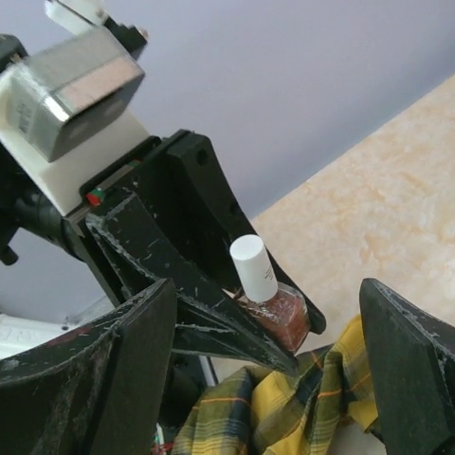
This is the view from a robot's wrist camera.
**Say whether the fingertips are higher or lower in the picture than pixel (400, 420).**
In the picture, the fingertips appear higher than pixel (400, 420).

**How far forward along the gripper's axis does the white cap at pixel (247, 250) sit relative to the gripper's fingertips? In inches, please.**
1.1 in more.

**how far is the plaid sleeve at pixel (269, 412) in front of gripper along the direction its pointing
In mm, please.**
Something like 37 mm.

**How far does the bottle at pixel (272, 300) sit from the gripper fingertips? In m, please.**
It measures 0.051 m.

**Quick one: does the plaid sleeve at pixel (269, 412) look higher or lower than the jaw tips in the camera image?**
The plaid sleeve at pixel (269, 412) is lower in the camera image.

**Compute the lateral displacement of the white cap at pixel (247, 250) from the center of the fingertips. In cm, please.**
Something like 1.0 cm left.

